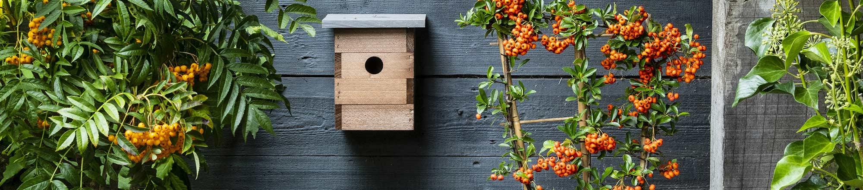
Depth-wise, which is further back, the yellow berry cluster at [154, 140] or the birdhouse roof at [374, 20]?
birdhouse roof
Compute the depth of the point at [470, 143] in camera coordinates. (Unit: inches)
62.7
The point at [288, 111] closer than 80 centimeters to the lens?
No
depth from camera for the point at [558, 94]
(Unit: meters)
1.563
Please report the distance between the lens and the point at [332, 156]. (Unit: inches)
63.5
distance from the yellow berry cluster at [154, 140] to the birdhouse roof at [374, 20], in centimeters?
51.2
